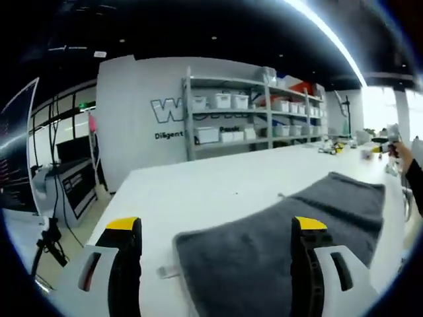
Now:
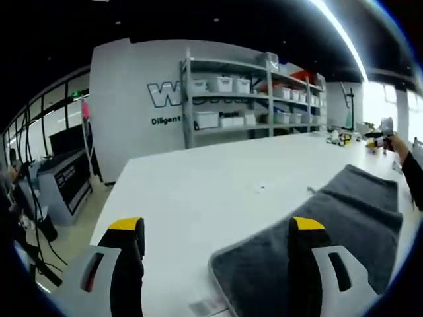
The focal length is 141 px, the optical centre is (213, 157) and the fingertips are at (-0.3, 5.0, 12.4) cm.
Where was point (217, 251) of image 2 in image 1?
[181, 232]
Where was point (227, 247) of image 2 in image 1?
[189, 232]
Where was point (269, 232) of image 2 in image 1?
[229, 227]
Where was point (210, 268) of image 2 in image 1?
[173, 244]
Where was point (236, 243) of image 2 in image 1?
[198, 230]
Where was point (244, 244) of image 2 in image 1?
[205, 231]
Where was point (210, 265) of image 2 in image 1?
[173, 242]
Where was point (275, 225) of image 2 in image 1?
[236, 222]
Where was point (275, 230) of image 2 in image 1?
[235, 225]
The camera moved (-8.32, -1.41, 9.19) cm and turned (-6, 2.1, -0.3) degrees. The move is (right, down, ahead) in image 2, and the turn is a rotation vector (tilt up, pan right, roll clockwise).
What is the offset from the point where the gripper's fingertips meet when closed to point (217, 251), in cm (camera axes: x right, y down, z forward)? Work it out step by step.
Match in image 1: (181, 232)
Lens distortion: too large to triangulate
Depth: about 18.3 cm
Right of the camera: about 0.5 cm
Down from the camera: about 14.5 cm
Offset = (right, down, depth) - fingertips = (0.5, 14.5, 18.3) - (-0.3, 5.0, 12.4) = (0.8, 9.5, 5.9) cm
Between the fingers? no
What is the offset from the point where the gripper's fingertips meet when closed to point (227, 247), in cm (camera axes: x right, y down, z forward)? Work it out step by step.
Match in image 1: (189, 232)
Lens distortion: too large to triangulate
Depth: about 19.4 cm
Right of the camera: about 2.2 cm
Down from the camera: about 14.7 cm
Offset = (right, down, depth) - fingertips = (2.2, 14.7, 19.4) - (-0.3, 5.0, 12.4) = (2.5, 9.7, 7.0) cm
Between the fingers? no
